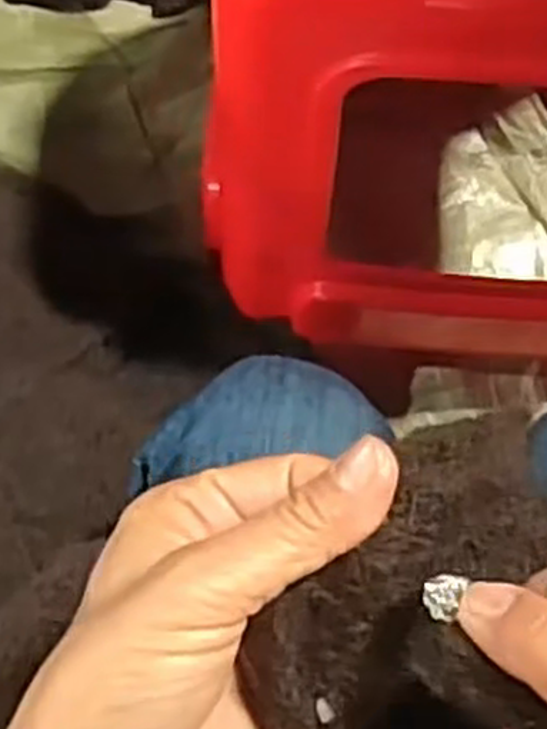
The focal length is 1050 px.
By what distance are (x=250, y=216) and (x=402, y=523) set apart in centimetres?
49.0

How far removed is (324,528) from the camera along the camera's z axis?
259mm

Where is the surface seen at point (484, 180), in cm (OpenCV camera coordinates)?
(19.8, -17.1, 96.2)

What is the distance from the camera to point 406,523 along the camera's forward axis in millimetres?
263

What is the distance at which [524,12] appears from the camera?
0.491 metres

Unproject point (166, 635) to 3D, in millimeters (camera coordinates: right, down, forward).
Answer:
(-24, 63, 250)

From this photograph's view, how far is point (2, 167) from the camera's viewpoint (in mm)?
982

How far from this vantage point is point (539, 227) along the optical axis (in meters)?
0.933

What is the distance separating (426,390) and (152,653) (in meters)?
0.663

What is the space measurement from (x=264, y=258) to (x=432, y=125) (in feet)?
0.976

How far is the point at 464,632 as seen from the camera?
0.234 meters

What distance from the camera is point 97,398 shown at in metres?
0.763

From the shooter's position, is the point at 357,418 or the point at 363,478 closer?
the point at 363,478

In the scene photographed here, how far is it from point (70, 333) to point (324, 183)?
9.71 inches

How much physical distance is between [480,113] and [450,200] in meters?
0.103

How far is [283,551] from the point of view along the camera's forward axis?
0.847 ft

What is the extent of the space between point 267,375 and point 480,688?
282mm

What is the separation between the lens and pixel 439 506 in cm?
26.7

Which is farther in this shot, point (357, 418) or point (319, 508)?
point (357, 418)

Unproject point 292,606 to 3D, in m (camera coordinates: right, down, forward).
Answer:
(0.005, 0.063, 0.276)
